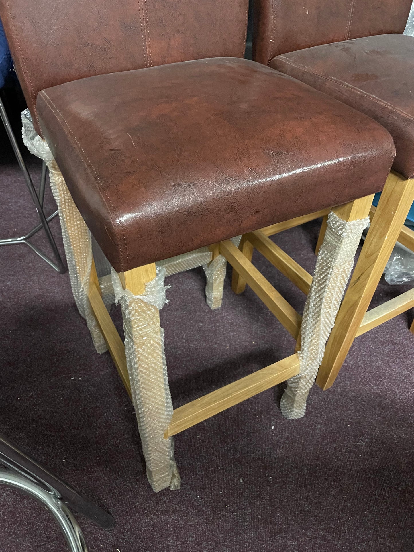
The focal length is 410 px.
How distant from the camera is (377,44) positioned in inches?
29.2

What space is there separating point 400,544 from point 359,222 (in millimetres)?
566

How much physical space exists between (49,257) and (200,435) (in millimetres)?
725

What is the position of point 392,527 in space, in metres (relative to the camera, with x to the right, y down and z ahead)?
(0.33, 0.45, 0.73)

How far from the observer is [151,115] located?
50 centimetres

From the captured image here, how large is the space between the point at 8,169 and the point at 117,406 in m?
1.15

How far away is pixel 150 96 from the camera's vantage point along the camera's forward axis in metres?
0.54

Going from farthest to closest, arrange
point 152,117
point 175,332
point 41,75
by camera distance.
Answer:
point 175,332
point 41,75
point 152,117

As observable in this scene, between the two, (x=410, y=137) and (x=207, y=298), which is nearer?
(x=410, y=137)

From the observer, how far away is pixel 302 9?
28.4 inches

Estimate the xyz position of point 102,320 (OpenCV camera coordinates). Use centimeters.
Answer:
(-22, 9, 84)

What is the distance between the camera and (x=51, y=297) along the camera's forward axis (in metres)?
1.13

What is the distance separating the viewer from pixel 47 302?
112cm

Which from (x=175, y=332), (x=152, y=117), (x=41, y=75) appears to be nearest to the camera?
(x=152, y=117)

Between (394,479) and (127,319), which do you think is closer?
(127,319)

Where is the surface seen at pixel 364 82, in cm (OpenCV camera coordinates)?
(24, -30, 64)

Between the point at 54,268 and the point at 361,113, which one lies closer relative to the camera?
the point at 361,113

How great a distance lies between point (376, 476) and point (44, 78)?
907 mm

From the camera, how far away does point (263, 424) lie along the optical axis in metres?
0.86

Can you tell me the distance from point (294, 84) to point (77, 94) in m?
0.31

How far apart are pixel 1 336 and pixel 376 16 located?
1105 mm

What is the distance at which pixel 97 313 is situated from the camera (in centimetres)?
86

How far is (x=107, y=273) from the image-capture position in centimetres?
105
